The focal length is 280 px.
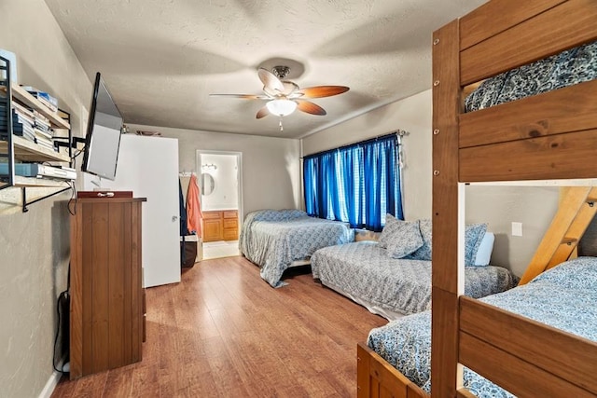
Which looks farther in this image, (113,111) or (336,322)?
(336,322)

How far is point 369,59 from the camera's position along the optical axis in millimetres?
2473

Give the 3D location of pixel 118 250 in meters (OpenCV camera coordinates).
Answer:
(-1.34, 0.38, 2.06)

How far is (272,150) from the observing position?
578cm

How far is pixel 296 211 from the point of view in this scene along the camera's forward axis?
559cm

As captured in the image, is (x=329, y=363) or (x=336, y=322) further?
(x=336, y=322)

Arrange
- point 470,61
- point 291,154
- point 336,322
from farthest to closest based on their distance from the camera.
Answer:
1. point 291,154
2. point 336,322
3. point 470,61

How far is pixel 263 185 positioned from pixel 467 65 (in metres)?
5.05

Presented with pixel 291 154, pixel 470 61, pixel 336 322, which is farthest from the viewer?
pixel 291 154

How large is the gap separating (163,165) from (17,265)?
8.31 ft

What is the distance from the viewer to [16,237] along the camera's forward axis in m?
1.33

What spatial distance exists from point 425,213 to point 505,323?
285cm

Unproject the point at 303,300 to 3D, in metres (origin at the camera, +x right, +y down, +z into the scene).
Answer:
(0.06, 1.18, 3.21)

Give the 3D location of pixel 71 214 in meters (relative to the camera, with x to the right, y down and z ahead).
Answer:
(-1.59, 0.11, 1.93)

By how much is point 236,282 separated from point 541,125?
3.75 meters

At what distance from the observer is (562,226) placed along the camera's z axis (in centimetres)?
203

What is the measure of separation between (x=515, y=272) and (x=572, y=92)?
2.62 m

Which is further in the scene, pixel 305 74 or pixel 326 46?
pixel 305 74

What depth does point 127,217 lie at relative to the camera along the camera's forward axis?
6.87 feet

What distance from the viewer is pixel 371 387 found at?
1.33 m

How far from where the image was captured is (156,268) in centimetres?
369

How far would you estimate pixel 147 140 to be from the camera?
3.63 metres

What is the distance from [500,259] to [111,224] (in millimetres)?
3408
